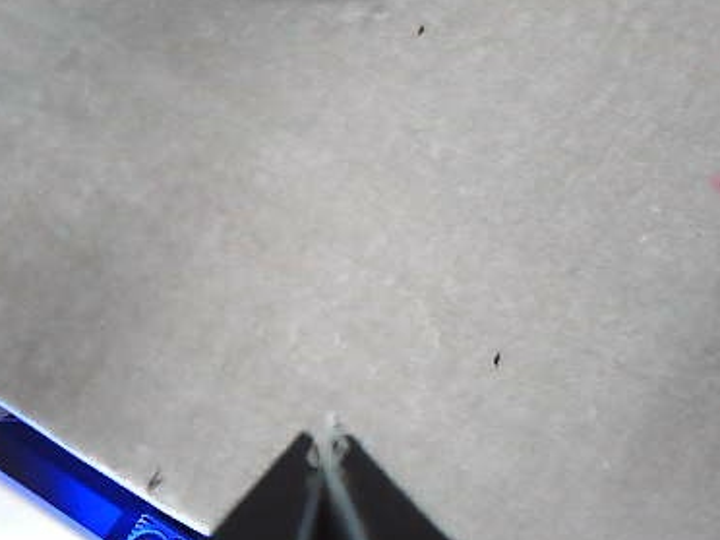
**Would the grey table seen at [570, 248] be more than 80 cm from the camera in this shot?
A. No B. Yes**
A

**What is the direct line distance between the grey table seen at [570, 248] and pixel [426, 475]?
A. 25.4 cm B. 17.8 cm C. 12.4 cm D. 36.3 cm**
C

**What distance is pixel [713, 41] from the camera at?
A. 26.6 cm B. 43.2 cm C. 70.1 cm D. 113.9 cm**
B

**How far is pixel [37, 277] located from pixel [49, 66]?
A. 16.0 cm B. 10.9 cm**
B

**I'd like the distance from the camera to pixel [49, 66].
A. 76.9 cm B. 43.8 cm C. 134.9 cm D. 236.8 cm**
B

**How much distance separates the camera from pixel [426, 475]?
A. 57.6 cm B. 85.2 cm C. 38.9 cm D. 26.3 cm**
C

